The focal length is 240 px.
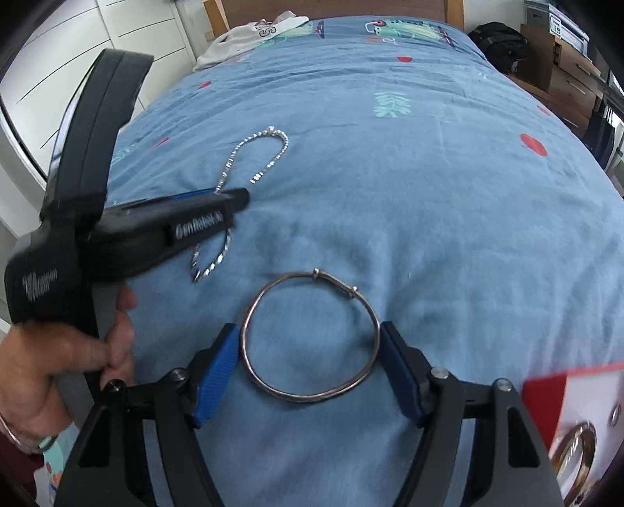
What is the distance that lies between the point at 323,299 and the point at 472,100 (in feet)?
1.230

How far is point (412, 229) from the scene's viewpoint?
13.7 centimetres

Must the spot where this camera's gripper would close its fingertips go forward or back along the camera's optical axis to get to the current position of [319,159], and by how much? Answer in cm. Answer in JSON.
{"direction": "forward", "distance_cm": 5.6}

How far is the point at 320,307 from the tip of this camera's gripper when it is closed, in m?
0.016

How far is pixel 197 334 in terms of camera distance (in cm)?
12.7

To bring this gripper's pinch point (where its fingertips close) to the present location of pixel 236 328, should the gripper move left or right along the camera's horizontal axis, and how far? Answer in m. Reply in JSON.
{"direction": "left", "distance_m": 0.037}

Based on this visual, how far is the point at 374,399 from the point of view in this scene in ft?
0.306

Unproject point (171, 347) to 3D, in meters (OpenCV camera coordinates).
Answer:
(-0.086, 0.053, 0.126)

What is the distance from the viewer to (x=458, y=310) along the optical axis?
104 mm

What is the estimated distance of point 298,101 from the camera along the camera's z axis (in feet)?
0.873

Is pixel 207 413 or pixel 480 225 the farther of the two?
pixel 480 225

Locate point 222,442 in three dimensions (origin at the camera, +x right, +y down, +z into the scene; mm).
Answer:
(-45, 94, 93)

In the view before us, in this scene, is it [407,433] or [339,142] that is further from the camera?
[339,142]

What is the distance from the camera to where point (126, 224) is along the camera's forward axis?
6.9cm

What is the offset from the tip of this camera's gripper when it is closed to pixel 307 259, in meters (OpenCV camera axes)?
(-0.002, -0.038, 0.009)

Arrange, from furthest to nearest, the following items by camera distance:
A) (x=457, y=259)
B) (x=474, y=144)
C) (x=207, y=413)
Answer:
1. (x=474, y=144)
2. (x=457, y=259)
3. (x=207, y=413)

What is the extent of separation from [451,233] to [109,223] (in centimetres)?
17.4

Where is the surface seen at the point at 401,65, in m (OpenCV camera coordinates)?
(0.190, -0.401, 0.337)

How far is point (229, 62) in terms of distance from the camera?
2.158 feet

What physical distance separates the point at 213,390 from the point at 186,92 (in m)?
0.775

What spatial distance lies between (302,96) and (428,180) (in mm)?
226

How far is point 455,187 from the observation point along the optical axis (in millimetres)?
149

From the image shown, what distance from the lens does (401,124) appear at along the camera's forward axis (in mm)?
204

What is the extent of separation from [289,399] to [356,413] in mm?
32

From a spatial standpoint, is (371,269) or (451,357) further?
(371,269)

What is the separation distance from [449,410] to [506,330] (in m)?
0.077

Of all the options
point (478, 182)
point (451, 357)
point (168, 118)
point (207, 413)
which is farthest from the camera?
point (168, 118)
